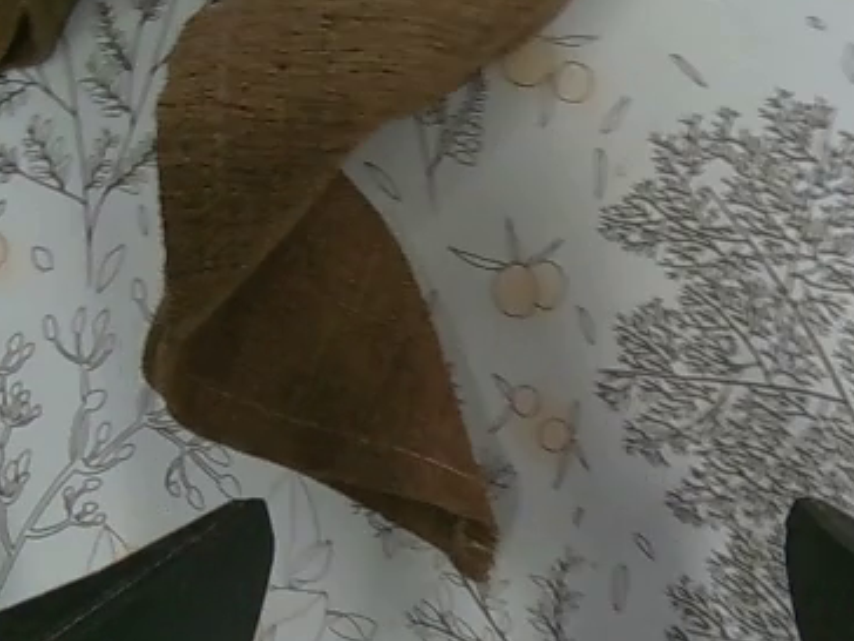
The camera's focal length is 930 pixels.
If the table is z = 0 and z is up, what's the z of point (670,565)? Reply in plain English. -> Measured up from the table, point (670,565) is at 0.0 cm.
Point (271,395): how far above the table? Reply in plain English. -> Relative to the table, the height of point (271,395) is 2.4 cm.
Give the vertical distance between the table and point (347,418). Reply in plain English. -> Point (347,418) is 1.7 cm above the table.
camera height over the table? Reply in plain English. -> The lens's height over the table is 18.5 cm.
